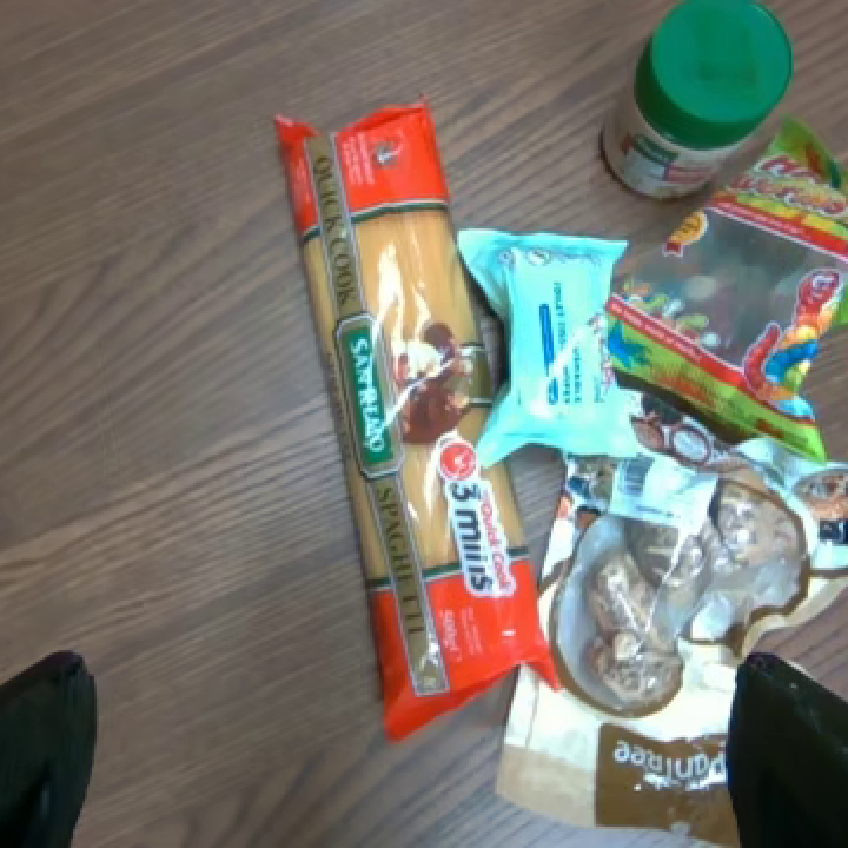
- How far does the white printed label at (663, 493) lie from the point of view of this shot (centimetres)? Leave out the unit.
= 36.5
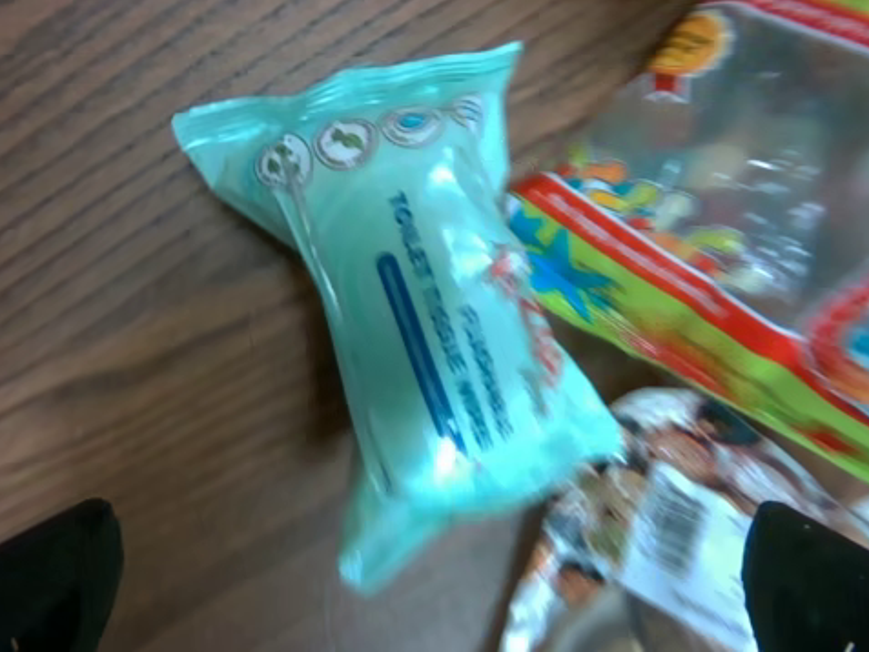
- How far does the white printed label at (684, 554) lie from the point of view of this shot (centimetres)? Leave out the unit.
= 16.6
